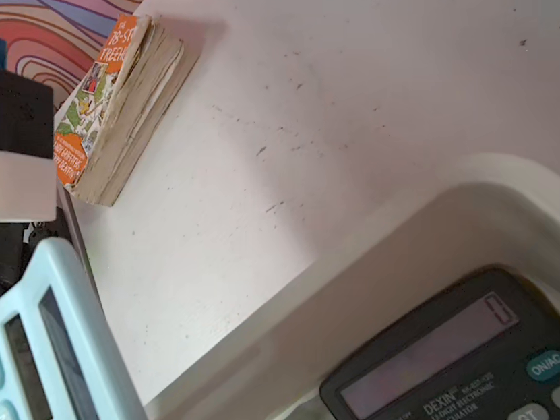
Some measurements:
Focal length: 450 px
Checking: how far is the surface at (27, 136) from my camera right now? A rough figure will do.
Depth: 0.14m.

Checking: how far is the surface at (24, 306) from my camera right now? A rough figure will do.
Depth: 0.12m.

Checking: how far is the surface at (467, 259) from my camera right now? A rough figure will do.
Depth: 0.27m.

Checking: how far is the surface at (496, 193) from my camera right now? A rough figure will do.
Depth: 0.20m.

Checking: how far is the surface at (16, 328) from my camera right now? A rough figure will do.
Depth: 0.12m.

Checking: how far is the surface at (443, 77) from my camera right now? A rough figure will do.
Depth: 0.38m.

